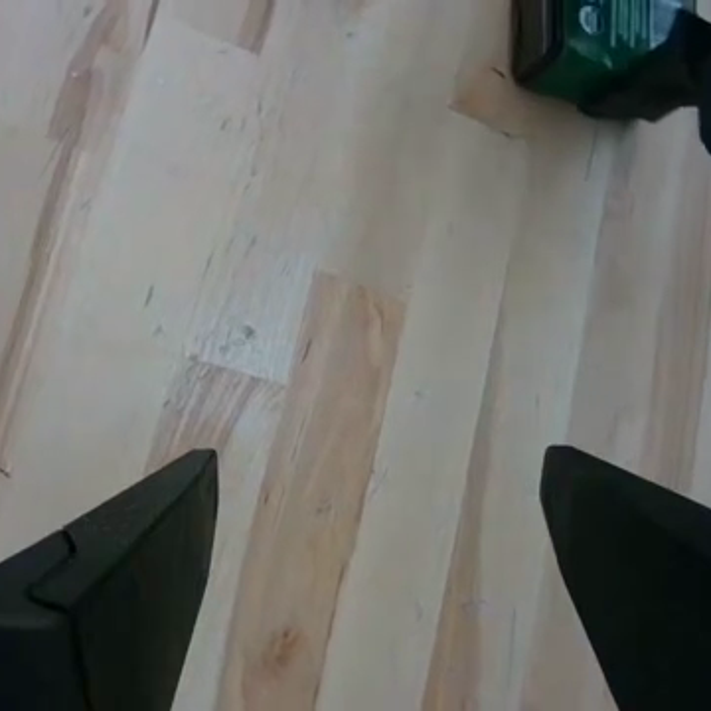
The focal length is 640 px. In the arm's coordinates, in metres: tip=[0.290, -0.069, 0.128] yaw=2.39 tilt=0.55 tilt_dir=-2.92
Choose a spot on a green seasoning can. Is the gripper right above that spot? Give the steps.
Green seasoning can: at (581, 38)
Spot straight below the gripper: (231, 447)
Gap right in the image ≈ 0.148 m
Gap up in the image ≈ 0.178 m
Image right, in the arm's axes = (cos(yaw), sin(yaw)) = (cos(2.39), sin(2.39)) = (-0.731, 0.683)
Image up, in the arm's axes = (-sin(yaw), cos(yaw)) = (-0.683, -0.731)
Move = gap right · image right + gap up · image up = 0.148 · (-0.731, 0.683) + 0.178 · (-0.683, -0.731) = (-0.230, -0.029) m
Target = tip + move = (0.290, -0.069) + (-0.230, -0.029) = (0.060, -0.098) m
Length of the move = √((-0.230)² + (-0.029)²) = 0.232 m
Lined up (within 0.02 m)? 0.232 ≥ 0.02, so no
